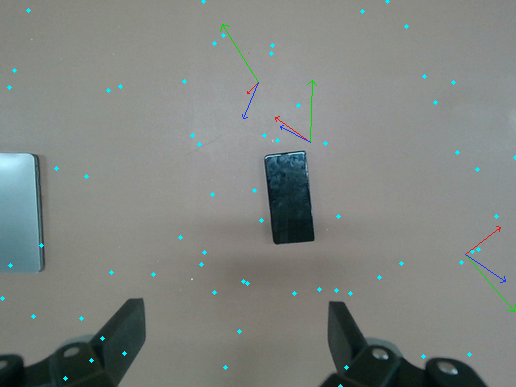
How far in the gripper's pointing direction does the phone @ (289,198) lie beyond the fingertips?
37.7 cm
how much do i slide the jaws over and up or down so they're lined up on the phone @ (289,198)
right: 6.5 cm, up: 0.9 cm
